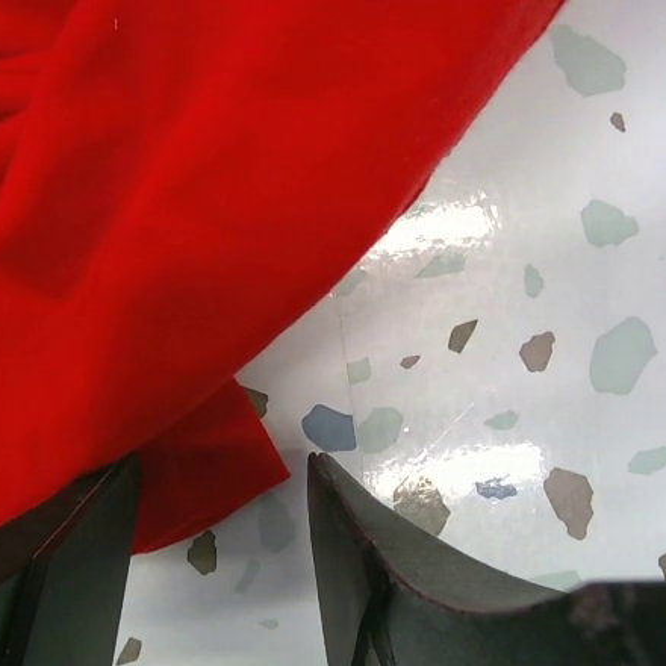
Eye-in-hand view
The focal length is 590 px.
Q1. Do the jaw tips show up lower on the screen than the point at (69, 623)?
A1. no

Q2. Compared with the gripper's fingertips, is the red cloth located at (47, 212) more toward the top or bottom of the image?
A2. top

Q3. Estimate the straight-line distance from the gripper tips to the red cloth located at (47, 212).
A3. approx 74mm

